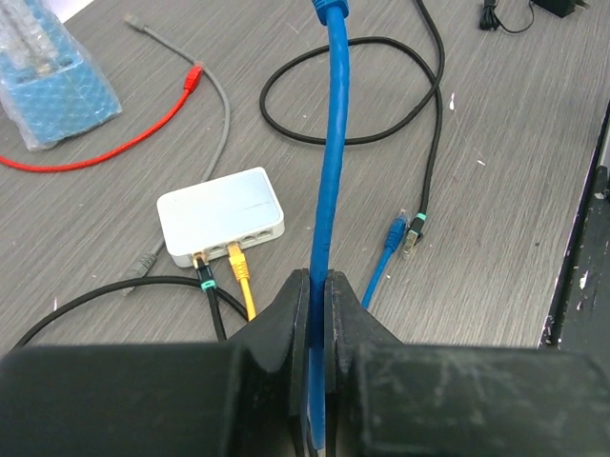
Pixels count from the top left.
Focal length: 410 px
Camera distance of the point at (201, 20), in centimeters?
57.4
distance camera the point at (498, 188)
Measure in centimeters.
38.8
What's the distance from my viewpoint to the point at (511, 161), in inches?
15.8
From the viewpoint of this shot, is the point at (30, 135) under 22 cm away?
No.
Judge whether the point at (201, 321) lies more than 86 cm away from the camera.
No.
